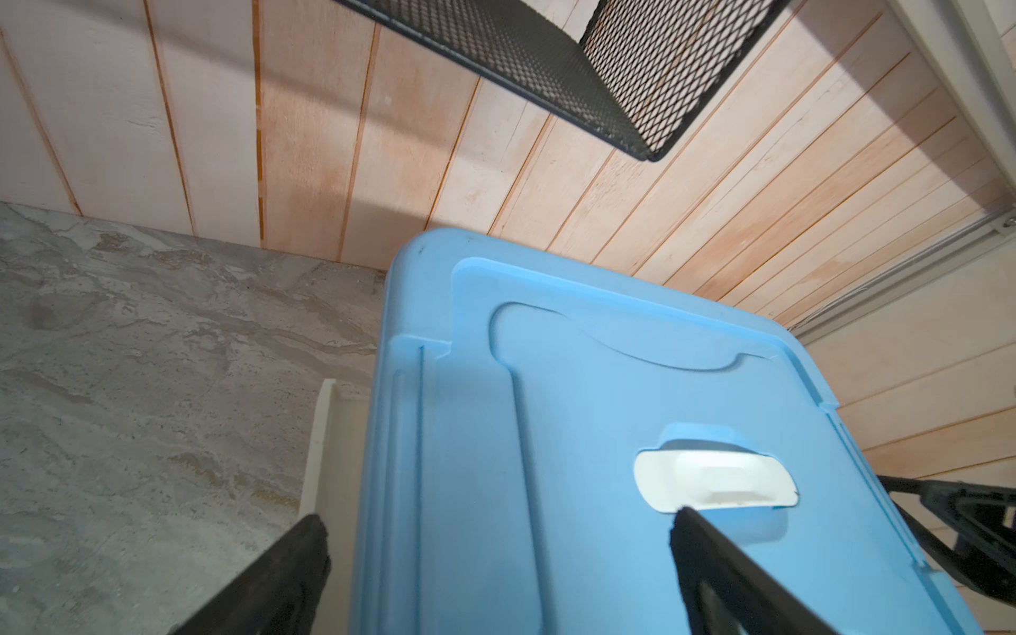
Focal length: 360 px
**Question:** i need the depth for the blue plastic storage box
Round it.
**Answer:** The camera is 0.15 m from the blue plastic storage box.

